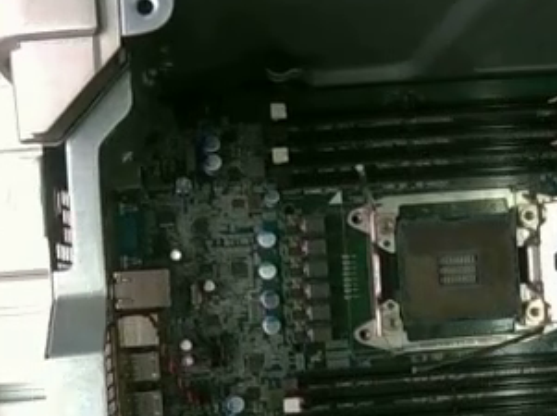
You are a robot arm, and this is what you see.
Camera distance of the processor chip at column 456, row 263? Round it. 35 centimetres
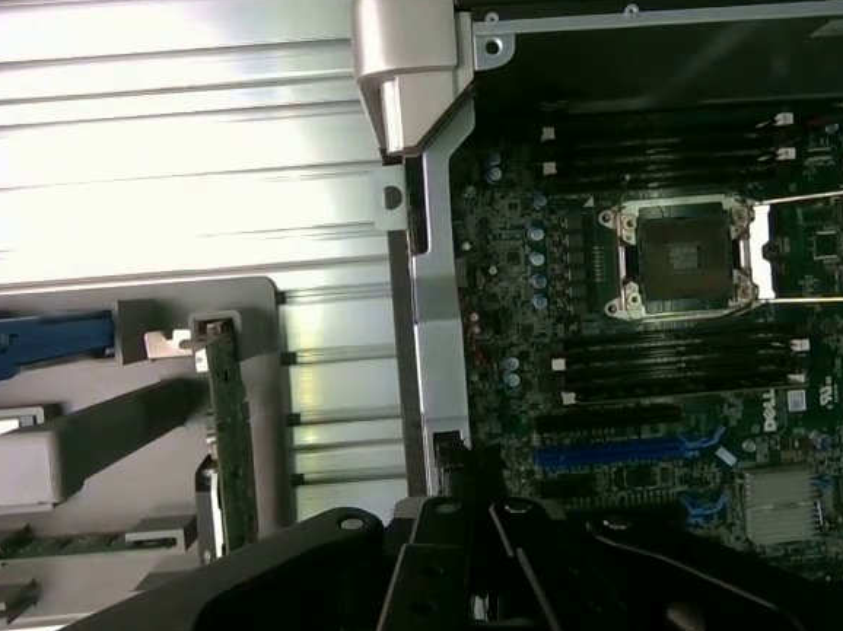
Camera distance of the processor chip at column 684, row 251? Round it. 35 centimetres
